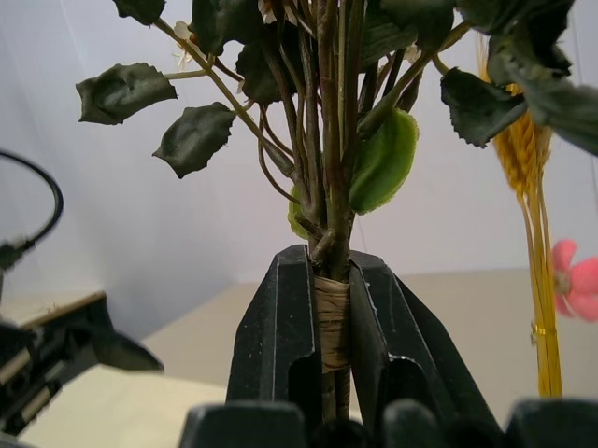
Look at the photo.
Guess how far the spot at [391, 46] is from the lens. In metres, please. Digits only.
0.085
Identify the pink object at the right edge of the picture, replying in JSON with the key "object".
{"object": "flower"}
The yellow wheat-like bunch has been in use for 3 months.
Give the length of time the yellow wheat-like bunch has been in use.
3 months
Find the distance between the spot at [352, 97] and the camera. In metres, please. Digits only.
0.086
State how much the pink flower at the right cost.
Can't tell from the photo.
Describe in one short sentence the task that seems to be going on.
A gripper is holding a bunch of leafy stems, perhaps to move or arrange it.
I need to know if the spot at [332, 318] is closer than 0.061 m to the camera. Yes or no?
no
